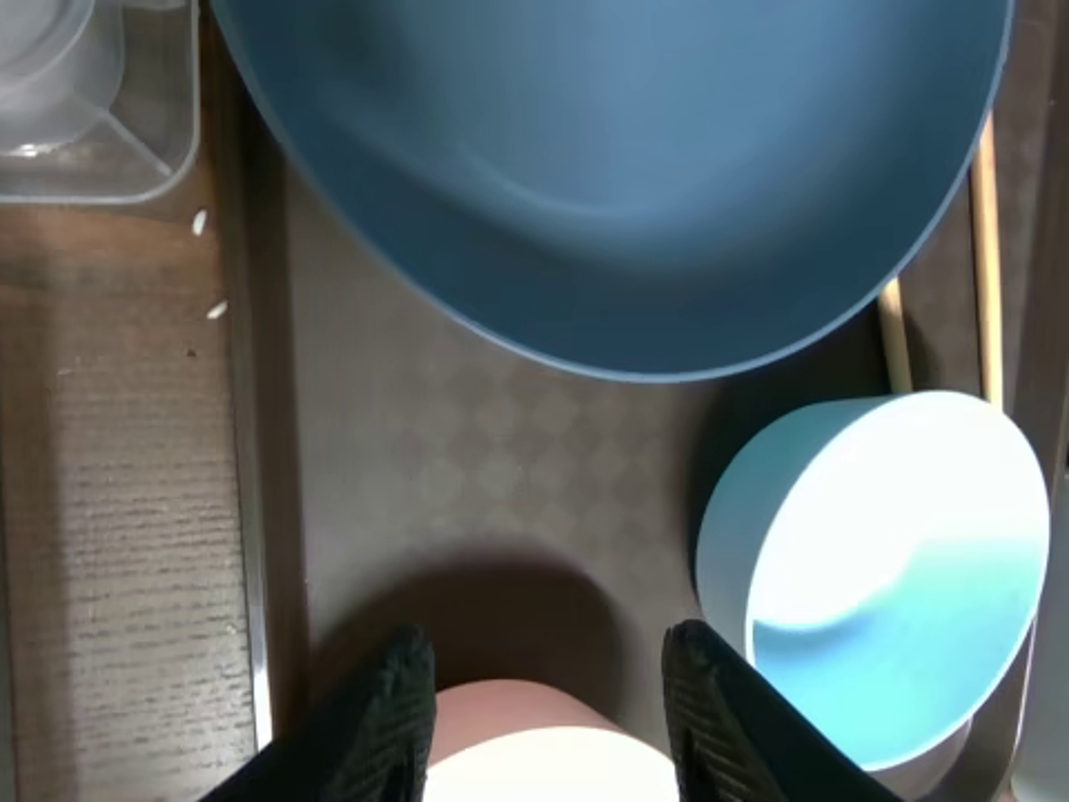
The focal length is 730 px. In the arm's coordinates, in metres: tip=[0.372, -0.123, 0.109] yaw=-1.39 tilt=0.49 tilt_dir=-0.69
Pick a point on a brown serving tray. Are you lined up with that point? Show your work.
Brown serving tray: pixel (475, 486)
Where the gripper would land: (381, 466)
Gap right in the image ≈ 0.027 m
Gap up in the image ≈ -0.008 m
Image right, in the arm's axes = (cos(yaw), sin(yaw)) = (cos(-1.39), sin(-1.39)) = (0.180, -0.984)
Image up, in the arm's axes = (-sin(yaw), cos(yaw)) = (0.984, 0.180)
Move = gap right × image right + gap up × image up = 0.027 × (0.180, -0.984) + (-0.008) × (0.984, 0.180) = (-0.003, -0.028) m
Goal = tip + move = (0.372, -0.123) + (-0.003, -0.028) = (0.369, -0.151) m
Distance to move = √((-0.003)² + (-0.028)²) = 0.028 m
Lined up (within 0.02 m)? 0.028 ≥ 0.02, so no
